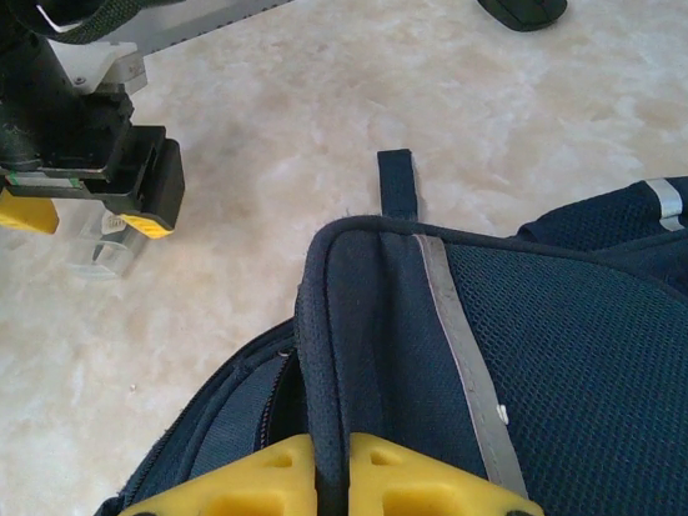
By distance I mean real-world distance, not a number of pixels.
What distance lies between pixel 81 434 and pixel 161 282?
0.349ft

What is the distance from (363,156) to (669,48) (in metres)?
0.271

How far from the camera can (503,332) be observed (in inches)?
6.38

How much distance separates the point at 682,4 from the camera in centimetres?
44.9

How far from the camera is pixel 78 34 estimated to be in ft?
0.688

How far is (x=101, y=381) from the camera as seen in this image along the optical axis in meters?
0.291

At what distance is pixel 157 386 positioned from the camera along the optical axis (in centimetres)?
28.5

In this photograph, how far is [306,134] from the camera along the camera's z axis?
0.407 meters

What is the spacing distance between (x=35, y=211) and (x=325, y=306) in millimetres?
297

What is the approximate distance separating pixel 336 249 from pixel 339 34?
1.403ft

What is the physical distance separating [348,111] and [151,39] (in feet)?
0.962

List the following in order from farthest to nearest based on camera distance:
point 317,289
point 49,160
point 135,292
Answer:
point 135,292, point 49,160, point 317,289

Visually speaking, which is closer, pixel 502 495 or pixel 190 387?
pixel 502 495

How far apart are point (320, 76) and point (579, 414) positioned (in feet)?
1.254

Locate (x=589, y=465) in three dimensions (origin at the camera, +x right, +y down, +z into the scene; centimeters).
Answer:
(7.1, 6.0, 14.1)

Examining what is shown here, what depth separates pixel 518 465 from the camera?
13.5 cm

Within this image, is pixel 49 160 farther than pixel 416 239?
Yes

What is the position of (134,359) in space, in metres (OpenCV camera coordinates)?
(-0.131, 0.063, 0.298)

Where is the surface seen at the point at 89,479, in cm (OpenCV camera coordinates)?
(-13.9, 12.0, 25.6)

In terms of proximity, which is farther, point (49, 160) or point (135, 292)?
point (135, 292)

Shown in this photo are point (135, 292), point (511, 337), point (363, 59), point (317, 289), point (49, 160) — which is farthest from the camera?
point (363, 59)

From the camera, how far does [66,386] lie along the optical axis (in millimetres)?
292

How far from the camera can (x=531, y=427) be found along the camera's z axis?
0.469 ft
